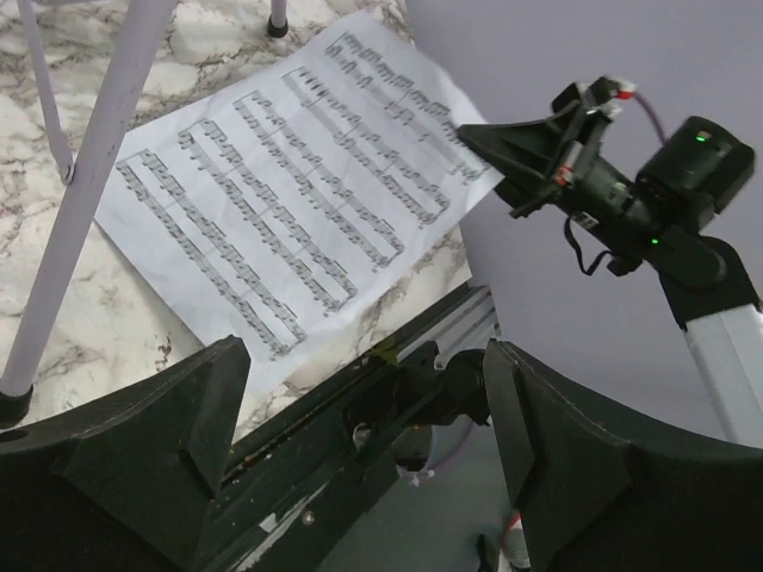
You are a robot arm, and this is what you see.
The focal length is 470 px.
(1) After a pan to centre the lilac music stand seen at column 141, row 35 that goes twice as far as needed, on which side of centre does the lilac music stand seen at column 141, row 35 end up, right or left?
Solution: Right
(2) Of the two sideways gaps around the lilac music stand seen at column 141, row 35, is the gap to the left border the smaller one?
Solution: Yes
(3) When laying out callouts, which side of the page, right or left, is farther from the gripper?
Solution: Left
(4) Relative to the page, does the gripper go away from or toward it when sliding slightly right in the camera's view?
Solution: Away from
